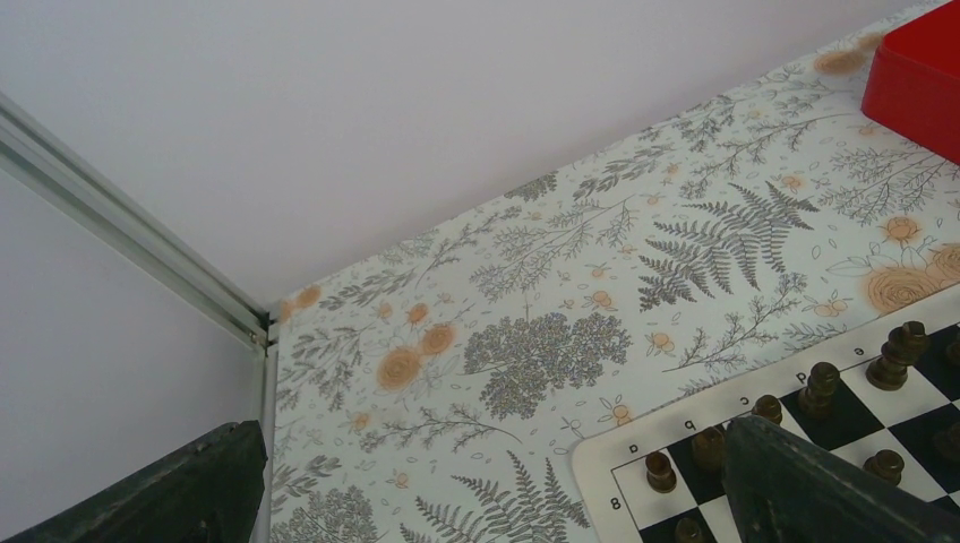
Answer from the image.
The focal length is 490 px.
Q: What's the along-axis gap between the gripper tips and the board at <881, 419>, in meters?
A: approx. 0.143 m
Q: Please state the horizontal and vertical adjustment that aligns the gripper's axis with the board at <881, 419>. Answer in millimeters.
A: right: 220 mm, down: 119 mm
